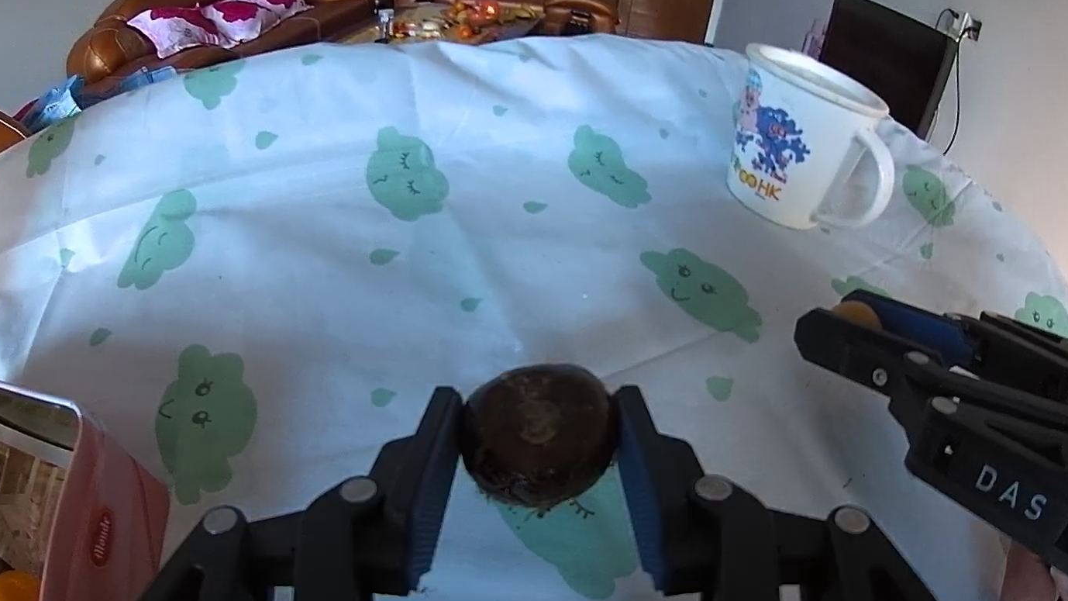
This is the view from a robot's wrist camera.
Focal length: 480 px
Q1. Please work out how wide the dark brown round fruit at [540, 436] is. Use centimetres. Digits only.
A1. 3.7

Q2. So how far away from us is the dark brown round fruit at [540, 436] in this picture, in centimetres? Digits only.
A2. 10.2

